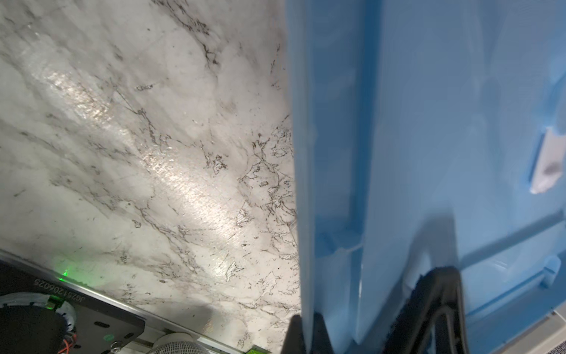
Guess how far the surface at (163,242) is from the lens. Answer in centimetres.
Roughly 26.3 cm from the viewpoint.
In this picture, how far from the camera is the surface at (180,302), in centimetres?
Around 31.1 cm.
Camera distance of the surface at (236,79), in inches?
About 8.1 in from the camera.
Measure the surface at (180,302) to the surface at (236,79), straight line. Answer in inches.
The distance is about 10.0 in.
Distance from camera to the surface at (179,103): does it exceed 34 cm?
nope
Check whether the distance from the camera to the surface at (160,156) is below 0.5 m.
yep
